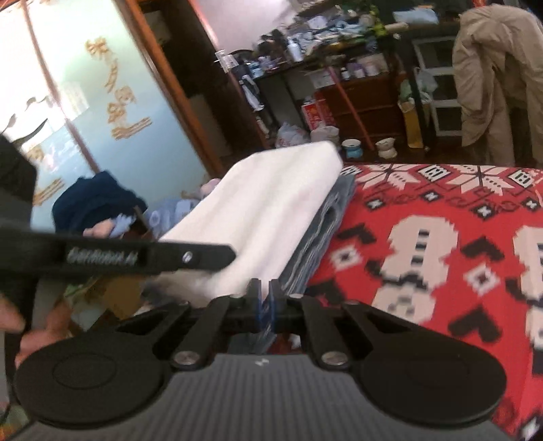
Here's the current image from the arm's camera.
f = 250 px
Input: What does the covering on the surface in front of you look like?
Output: Red with white and black shapes
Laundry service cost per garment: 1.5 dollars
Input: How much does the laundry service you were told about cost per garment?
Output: The laundry service costs 1.5 dollars per garment.
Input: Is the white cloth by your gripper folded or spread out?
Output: Folded
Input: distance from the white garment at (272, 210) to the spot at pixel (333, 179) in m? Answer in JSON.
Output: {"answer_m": 0.089}
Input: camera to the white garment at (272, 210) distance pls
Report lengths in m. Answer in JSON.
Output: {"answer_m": 0.197}
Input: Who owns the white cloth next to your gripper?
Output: I can't tell who owns it from the photo.
